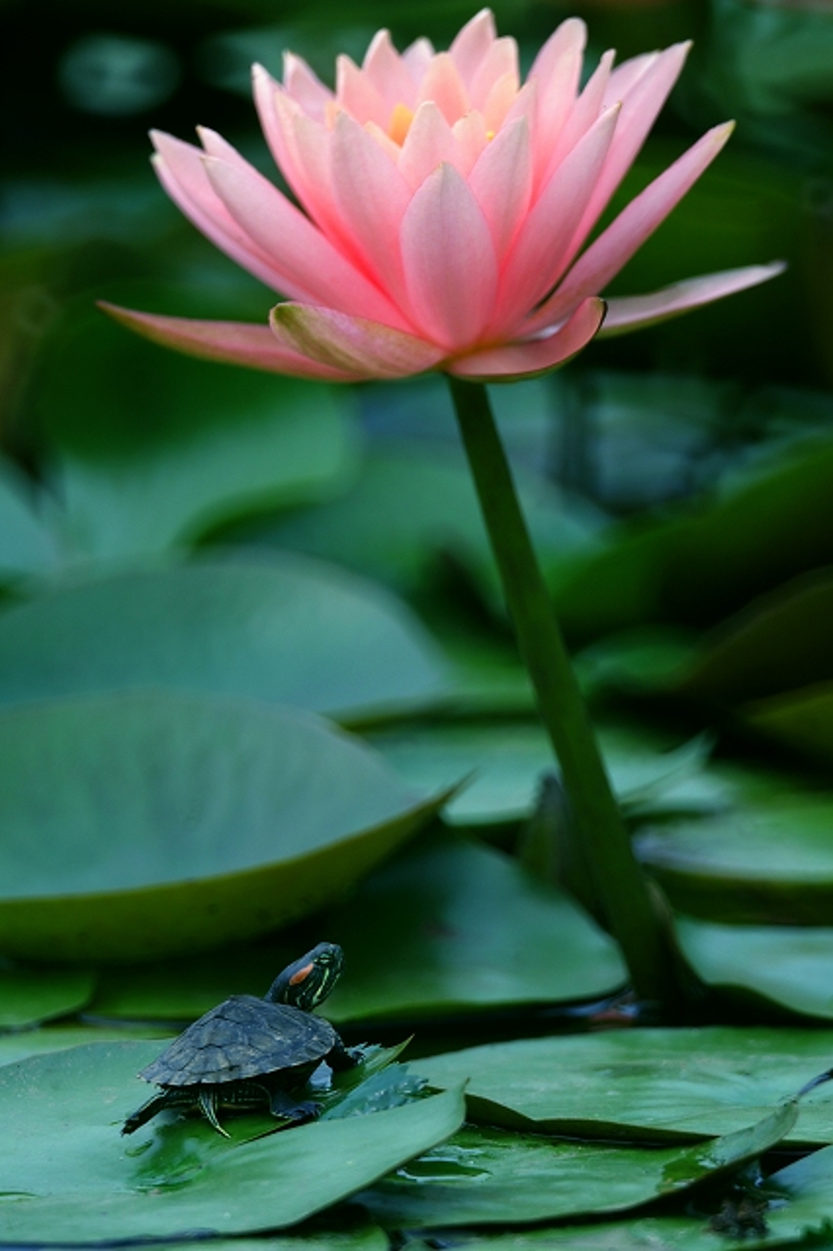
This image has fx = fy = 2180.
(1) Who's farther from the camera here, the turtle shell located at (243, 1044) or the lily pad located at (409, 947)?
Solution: the lily pad
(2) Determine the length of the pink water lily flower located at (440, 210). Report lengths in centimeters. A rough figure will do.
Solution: 12 centimeters
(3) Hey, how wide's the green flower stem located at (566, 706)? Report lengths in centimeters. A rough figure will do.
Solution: 1 centimeter
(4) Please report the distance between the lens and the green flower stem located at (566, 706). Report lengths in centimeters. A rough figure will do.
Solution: 45 centimeters
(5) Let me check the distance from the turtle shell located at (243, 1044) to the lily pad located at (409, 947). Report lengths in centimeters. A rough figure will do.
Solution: 10 centimeters
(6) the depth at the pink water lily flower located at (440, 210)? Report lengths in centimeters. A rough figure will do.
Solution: 40 centimeters
